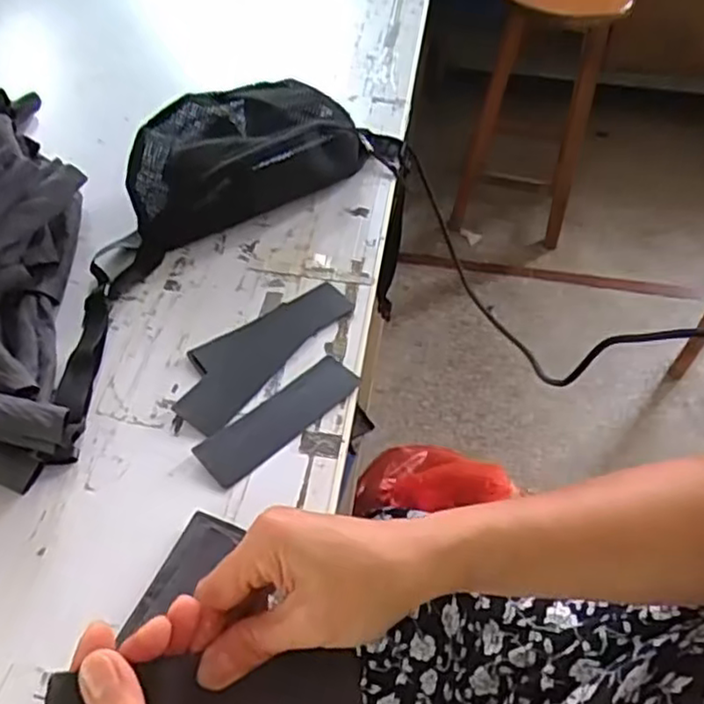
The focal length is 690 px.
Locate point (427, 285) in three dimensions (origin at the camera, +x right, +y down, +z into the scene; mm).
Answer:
(195, -170, 1761)

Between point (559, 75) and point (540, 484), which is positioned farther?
point (559, 75)

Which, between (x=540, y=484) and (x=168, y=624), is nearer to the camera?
(x=168, y=624)

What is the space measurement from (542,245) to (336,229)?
1301mm

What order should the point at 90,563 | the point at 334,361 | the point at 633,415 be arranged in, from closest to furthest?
the point at 90,563 → the point at 334,361 → the point at 633,415

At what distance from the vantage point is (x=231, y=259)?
0.683m

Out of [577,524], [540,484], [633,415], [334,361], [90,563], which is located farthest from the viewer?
[633,415]

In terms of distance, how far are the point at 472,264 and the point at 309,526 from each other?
5.094 feet

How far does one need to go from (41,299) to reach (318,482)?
0.310 m

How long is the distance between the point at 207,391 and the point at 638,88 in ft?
6.713

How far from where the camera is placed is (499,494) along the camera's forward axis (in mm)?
1097

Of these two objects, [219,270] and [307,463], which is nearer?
[307,463]

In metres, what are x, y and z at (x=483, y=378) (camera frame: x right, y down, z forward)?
(0.304, 0.062, 1.589)

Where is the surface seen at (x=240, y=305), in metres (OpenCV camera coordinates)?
(-0.106, -0.044, 0.648)

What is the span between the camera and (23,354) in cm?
59.2

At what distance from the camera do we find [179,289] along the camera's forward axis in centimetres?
66.0

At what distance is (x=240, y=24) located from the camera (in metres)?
1.173

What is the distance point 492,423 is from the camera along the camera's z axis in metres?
1.501

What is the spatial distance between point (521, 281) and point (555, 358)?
27.4 cm

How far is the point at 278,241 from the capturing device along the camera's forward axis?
2.307 feet

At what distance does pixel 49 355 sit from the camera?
1.932ft

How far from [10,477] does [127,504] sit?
87 millimetres

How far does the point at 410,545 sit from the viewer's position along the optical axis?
332 mm
